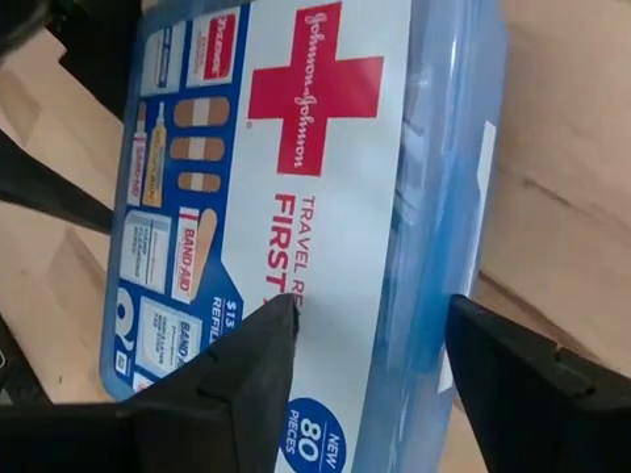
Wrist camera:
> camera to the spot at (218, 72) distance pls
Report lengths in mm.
Approx. 131 millimeters.
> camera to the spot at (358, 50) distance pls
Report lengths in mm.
Approx. 102 millimeters.
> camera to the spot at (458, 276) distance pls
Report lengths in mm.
Approx. 105 millimeters.
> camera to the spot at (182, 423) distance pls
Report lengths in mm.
Approx. 46 millimeters.
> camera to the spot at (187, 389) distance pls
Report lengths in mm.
Approx. 62 millimeters.
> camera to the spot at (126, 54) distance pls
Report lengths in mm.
Approx. 169 millimeters.
